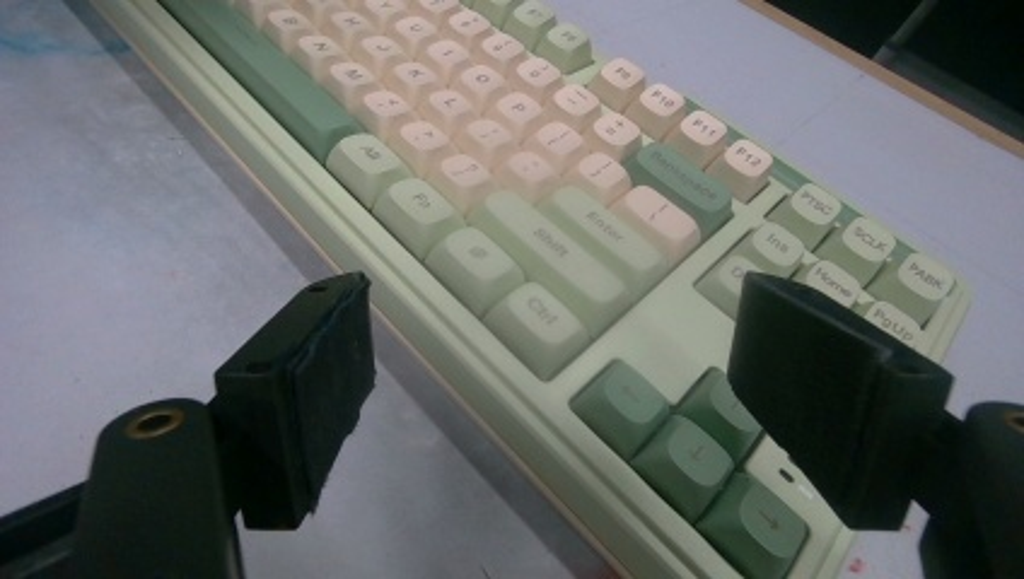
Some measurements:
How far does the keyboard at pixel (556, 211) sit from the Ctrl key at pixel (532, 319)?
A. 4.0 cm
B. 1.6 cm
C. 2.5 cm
A

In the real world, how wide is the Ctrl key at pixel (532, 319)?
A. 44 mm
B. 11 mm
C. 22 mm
C

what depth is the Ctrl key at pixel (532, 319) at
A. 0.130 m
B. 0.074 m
A

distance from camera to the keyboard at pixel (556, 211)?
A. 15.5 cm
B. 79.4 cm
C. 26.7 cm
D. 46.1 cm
A

